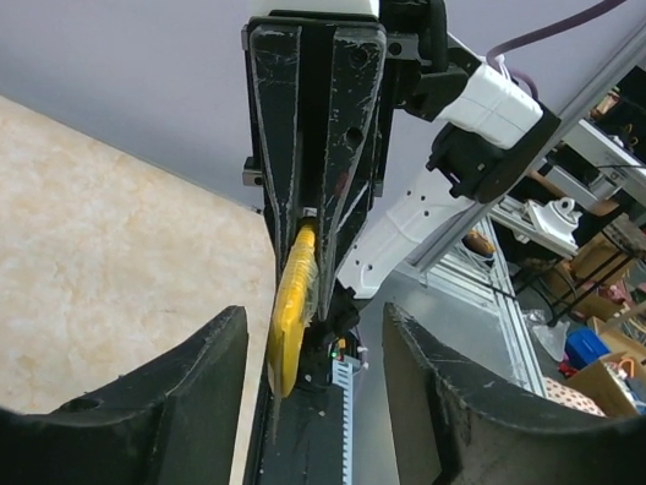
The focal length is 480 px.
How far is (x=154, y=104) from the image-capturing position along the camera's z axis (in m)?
0.852

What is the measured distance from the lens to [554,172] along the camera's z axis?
1029mm

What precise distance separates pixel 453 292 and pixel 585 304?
2342 millimetres

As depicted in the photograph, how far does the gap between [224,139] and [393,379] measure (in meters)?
0.826

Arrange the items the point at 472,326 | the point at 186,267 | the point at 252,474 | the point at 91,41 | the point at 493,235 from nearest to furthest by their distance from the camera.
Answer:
the point at 252,474 → the point at 186,267 → the point at 91,41 → the point at 472,326 → the point at 493,235

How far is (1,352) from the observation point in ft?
1.693

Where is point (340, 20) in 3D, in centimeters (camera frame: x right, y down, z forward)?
(0.8, -9.7, 21.2)

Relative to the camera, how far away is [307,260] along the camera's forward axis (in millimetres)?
182

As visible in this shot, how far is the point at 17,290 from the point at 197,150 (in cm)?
43.2

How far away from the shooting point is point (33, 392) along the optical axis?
0.504 meters

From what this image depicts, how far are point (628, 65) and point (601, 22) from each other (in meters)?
0.081

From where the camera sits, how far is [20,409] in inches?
19.14

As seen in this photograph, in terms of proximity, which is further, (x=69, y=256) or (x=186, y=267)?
(x=186, y=267)

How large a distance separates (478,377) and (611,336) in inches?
125.47

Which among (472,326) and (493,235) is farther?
(493,235)

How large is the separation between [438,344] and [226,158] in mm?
857

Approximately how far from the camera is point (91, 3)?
29.48 inches

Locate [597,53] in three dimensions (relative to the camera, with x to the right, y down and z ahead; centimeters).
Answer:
(43.5, -29.9, 77.0)

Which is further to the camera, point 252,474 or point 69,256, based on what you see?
point 69,256

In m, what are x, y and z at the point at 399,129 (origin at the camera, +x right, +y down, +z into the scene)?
(0.136, -0.202, 0.865)

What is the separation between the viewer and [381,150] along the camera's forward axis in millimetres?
253

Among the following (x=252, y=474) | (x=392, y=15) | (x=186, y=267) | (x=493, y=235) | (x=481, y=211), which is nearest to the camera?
(x=392, y=15)

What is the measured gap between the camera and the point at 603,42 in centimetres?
75.8
